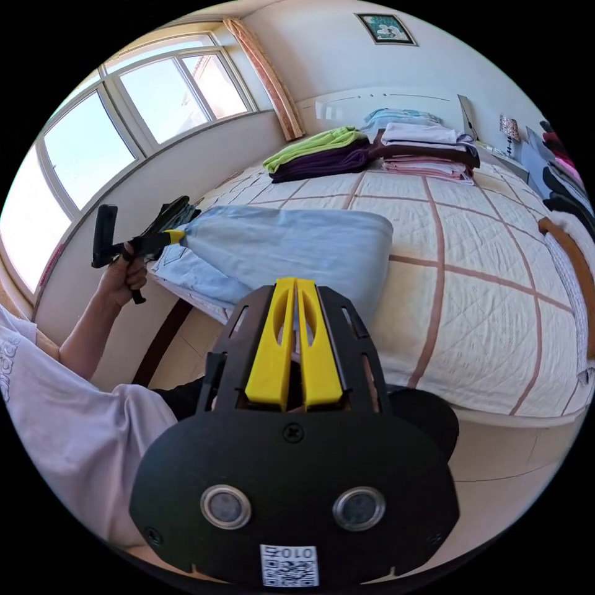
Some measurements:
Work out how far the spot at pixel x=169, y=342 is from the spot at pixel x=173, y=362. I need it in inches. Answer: 7.4 inches
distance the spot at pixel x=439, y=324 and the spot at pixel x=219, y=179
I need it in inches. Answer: 56.4 inches
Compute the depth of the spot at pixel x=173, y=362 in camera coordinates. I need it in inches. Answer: 39.0 inches
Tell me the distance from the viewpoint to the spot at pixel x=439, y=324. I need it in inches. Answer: 5.7 inches
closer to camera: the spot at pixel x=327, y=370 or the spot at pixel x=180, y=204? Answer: the spot at pixel x=327, y=370
